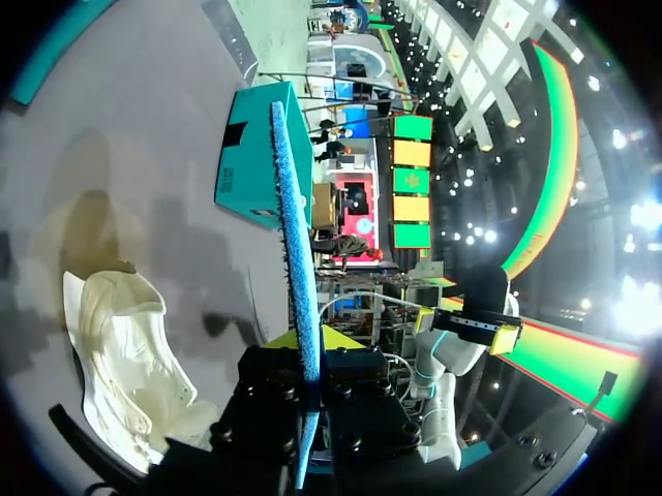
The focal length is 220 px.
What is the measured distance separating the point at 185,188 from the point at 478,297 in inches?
18.50

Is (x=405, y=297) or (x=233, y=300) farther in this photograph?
(x=405, y=297)

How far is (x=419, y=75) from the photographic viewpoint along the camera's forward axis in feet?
18.723

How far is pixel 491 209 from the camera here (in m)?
4.492

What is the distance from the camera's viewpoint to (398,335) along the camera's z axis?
2312 mm

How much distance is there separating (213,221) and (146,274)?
19.7 centimetres

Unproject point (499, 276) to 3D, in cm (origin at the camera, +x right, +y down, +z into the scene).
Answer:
(23.5, 3.9, 22.2)

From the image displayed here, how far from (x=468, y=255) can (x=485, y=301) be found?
658.5cm

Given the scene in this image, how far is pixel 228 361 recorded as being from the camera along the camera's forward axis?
41.4 cm

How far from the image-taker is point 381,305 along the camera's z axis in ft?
7.981

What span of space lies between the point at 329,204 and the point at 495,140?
5089 mm

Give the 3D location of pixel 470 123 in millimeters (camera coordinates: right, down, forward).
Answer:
(4297, -3643, 4586)

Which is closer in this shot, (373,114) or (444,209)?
(373,114)

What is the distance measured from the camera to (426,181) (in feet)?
22.208

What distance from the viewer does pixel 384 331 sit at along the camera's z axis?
8.031 ft

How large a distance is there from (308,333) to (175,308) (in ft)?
1.017

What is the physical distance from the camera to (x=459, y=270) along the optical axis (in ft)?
19.067

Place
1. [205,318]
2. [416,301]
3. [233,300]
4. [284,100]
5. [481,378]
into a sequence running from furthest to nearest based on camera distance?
1. [481,378]
2. [416,301]
3. [233,300]
4. [284,100]
5. [205,318]

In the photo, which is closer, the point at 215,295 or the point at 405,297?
the point at 215,295

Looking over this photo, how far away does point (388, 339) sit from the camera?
2.443m

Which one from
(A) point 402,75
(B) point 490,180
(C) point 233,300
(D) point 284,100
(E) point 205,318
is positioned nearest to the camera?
(E) point 205,318

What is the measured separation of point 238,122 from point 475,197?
671.1 cm

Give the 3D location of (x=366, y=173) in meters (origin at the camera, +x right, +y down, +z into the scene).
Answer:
(1.365, -2.369, 6.613)
